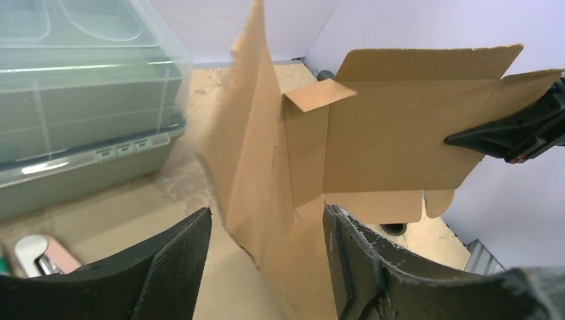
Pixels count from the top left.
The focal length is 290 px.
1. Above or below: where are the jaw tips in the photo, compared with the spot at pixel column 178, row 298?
above
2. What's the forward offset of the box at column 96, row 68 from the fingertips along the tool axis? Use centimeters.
15.0 cm
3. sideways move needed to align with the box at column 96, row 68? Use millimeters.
left: 162 mm
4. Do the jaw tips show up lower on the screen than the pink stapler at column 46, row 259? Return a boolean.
false
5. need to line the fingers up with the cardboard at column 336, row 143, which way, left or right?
right
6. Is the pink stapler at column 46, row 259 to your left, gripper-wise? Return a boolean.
true
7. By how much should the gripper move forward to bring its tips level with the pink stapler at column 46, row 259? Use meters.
0.045 m
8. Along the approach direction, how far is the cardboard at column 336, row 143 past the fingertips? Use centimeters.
20.9 cm
